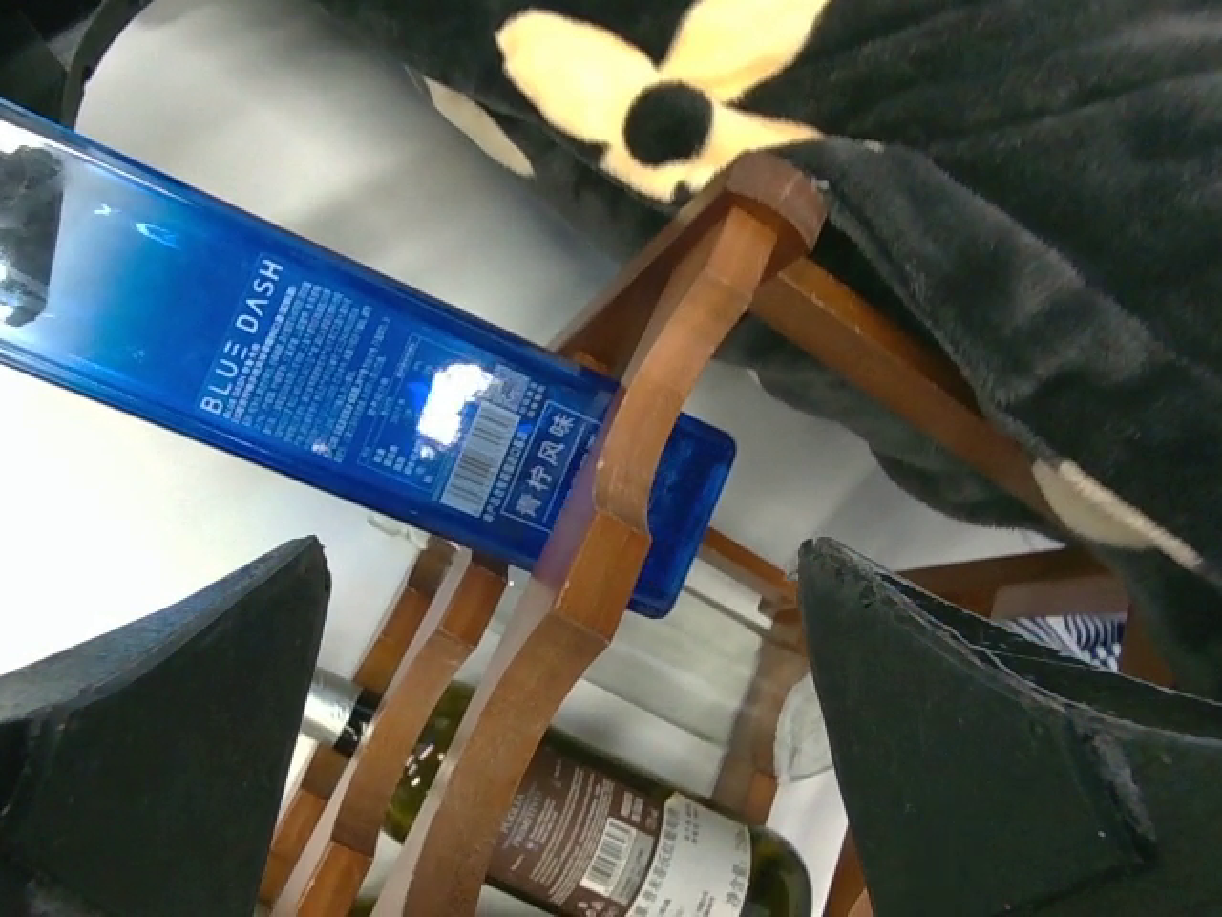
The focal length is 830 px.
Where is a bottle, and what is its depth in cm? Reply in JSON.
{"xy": [109, 281], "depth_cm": 20.2}
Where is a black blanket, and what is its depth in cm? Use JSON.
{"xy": [1093, 163], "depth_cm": 22.4}
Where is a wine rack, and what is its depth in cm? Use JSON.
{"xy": [722, 268], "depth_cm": 21.3}
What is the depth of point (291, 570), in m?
0.128
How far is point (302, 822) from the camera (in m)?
0.341
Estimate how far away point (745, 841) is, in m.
0.369
